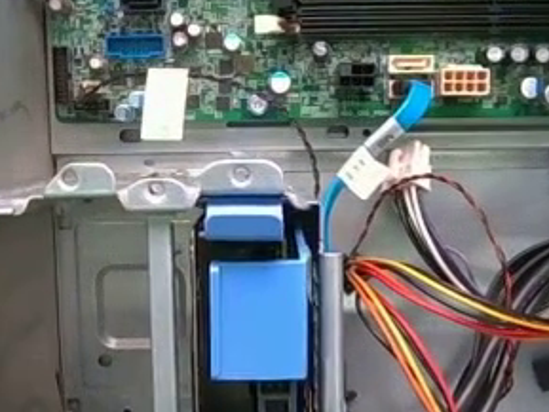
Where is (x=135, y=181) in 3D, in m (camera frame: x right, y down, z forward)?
(-0.030, -0.005, 0.160)

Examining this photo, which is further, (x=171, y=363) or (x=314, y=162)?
(x=314, y=162)

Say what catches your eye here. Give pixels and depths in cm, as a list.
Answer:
- blue bracket (259, 291): 16.3 cm

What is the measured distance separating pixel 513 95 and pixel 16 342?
0.210m

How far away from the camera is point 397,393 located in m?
0.327

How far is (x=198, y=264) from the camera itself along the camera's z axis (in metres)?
0.165

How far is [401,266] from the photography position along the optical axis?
0.848 feet

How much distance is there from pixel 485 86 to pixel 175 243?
0.552ft

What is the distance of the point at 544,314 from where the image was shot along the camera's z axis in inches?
10.75

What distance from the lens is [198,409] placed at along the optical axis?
169mm

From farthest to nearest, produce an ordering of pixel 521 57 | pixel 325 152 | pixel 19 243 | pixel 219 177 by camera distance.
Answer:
pixel 325 152
pixel 521 57
pixel 19 243
pixel 219 177

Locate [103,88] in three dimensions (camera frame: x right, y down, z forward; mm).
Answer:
(-68, -46, 297)

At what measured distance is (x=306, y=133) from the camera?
0.309 meters

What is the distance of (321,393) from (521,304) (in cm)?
12.1

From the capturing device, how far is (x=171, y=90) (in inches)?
9.46

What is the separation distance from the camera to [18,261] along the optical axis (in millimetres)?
263
